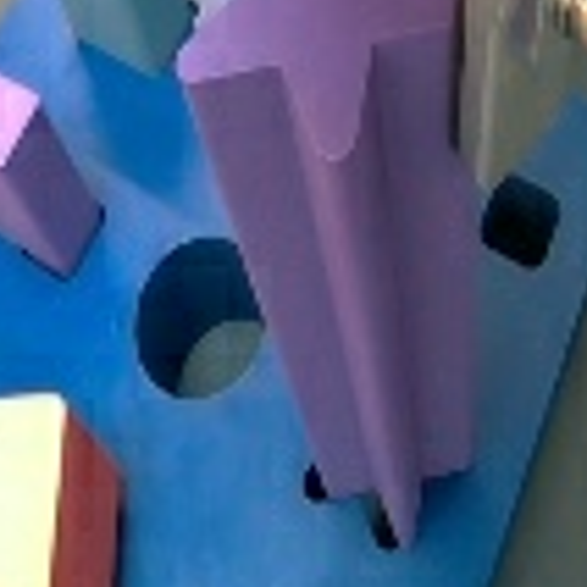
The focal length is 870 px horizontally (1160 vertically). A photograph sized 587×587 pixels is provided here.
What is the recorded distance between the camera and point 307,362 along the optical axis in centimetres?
18.0

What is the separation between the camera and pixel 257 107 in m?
0.14

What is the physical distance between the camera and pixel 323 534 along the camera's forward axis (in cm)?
25.2

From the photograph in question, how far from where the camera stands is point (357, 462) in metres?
0.21

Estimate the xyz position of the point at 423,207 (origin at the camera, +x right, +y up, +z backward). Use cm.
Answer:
(2.3, 1.1, -15.1)

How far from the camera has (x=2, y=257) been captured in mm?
301

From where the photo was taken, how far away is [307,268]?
0.16 metres

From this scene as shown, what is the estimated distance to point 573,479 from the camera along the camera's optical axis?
29.4cm

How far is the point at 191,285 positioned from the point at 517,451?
0.398 ft

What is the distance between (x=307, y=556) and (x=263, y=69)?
0.476ft

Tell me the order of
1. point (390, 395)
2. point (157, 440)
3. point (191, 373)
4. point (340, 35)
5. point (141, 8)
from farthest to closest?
1. point (191, 373)
2. point (141, 8)
3. point (157, 440)
4. point (390, 395)
5. point (340, 35)

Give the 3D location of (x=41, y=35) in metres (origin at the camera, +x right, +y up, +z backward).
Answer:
(-0.093, 0.072, -0.327)

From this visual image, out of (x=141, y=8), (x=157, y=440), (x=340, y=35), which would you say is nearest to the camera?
(x=340, y=35)

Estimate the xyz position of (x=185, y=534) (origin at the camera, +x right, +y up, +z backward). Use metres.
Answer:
(-0.031, -0.052, -0.259)

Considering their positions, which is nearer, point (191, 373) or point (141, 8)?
point (141, 8)

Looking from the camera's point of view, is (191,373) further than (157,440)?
Yes

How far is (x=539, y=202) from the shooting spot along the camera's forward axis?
0.28m

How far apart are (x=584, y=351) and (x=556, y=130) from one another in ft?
0.21

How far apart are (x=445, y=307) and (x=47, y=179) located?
0.479 ft

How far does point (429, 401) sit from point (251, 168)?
74 millimetres

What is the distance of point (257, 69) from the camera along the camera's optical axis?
132 mm

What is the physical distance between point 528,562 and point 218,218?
0.444 ft
